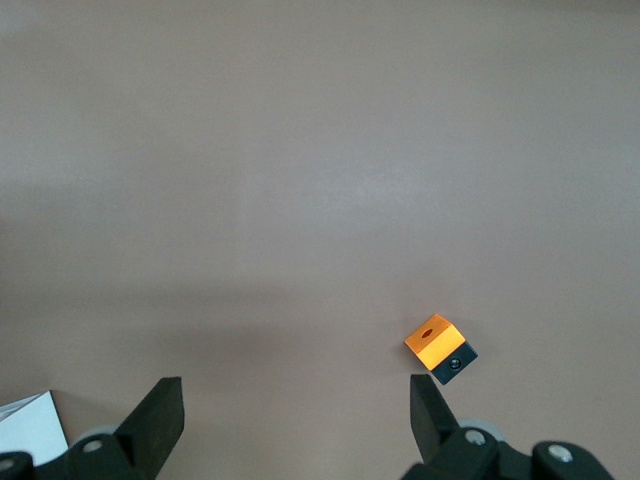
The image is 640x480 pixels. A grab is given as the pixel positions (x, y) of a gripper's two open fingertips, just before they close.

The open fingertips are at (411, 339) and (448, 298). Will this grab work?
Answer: No

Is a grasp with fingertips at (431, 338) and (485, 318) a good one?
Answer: No

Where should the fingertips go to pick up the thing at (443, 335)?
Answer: [[419, 368], [463, 330]]

